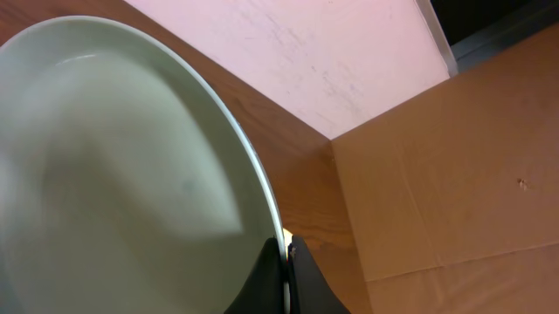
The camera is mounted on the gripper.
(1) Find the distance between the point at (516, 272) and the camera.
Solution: Roughly 49.8 centimeters
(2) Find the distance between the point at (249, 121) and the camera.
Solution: Roughly 58.6 centimeters
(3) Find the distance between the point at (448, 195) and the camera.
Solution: Roughly 61.4 centimeters
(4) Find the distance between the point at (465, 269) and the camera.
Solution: Roughly 54.8 centimeters
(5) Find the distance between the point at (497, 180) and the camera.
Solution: Roughly 56.4 centimeters
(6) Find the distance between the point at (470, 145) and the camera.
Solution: Roughly 62.0 centimeters
